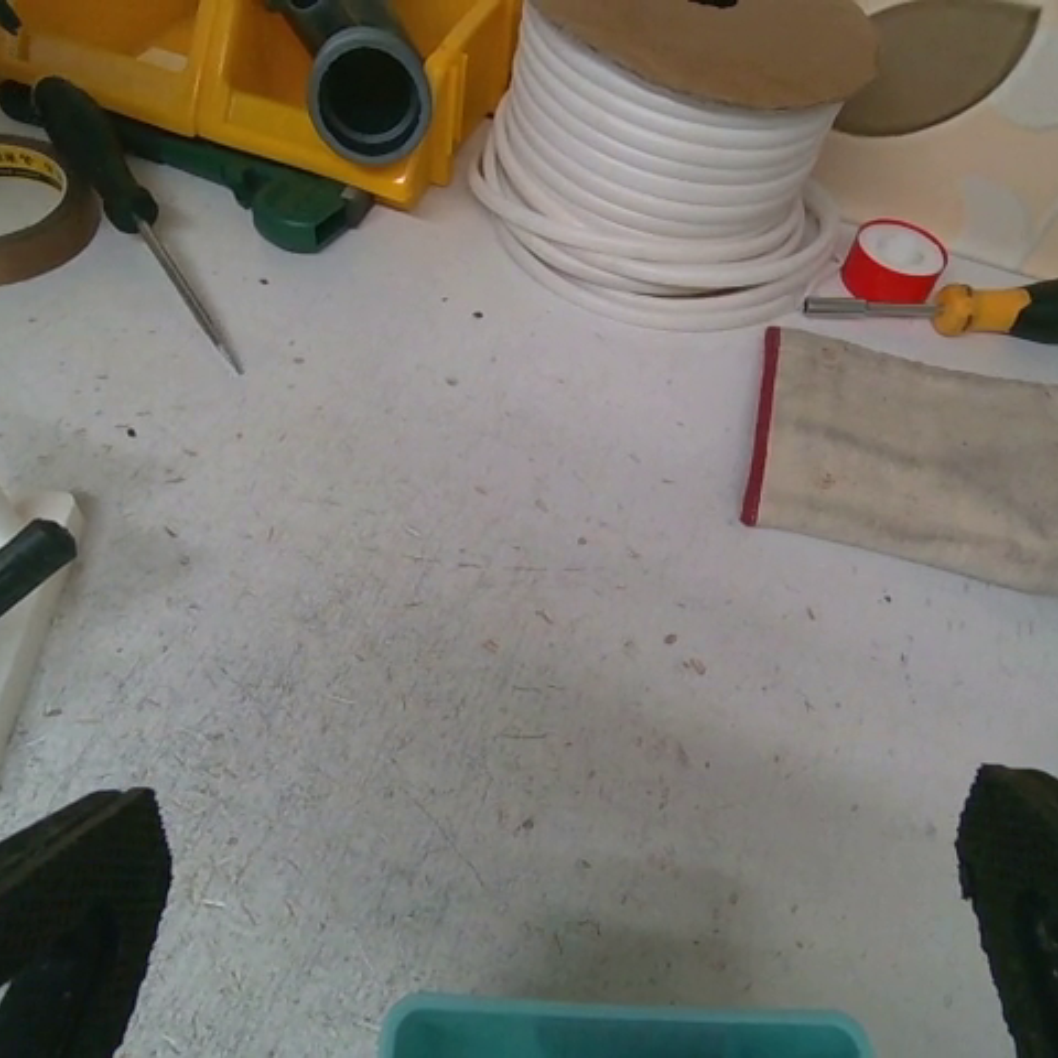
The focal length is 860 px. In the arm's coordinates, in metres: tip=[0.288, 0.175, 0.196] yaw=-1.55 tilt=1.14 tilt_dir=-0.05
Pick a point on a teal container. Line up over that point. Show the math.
Teal container: at (426, 1026)
Spot straight below the gripper: (480, 1001)
Offset right in the image ≈ -0.011 m
Offset up in the image ≈ -0.004 m
Image right, in the arm's axes = (cos(yaw), sin(yaw)) = (cos(-1.55), sin(-1.55)) = (0.021, -1.000)
Image up, in the arm's axes = (-sin(yaw), cos(yaw)) = (1.000, 0.021)
Move = offset right * image right + offset up * image up = -0.011 * (0.021, -1.000) + (-0.004) * (1.000, 0.021) = (-0.004, 0.011) m
Goal = tip + move = (0.288, 0.175) + (-0.004, 0.011) = (0.284, 0.186) m
Length of the move = sqrt((-0.004)^2 + 0.011^2) = 0.012 m
Lined up to begin with (within 0.02 m)? 0.012 < 0.02, so yes
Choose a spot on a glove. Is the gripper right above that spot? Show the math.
Glove: at (1048, 490)
Spot straight below the gripper: (480, 1001)
Offset right in the image ≈ 0.236 m
Offset up in the image ≈ 0.207 m
Image right, in the arm's axes = (cos(yaw), sin(yaw)) = (cos(-1.55), sin(-1.55)) = (0.021, -1.000)
Image up, in the arm's axes = (-sin(yaw), cos(yaw)) = (1.000, 0.021)
Move = offset right * image right + offset up * image up = 0.236 * (0.021, -1.000) + 0.207 * (1.000, 0.021) = (0.212, -0.232) m
Goal = tip + move = (0.288, 0.175) + (0.212, -0.232) = (0.500, -0.057) m
Length of the move = sqrt(0.212^2 + (-0.232)^2) = 0.314 m
Lined up (within 0.02 m)? 0.314 >= 0.02, so no
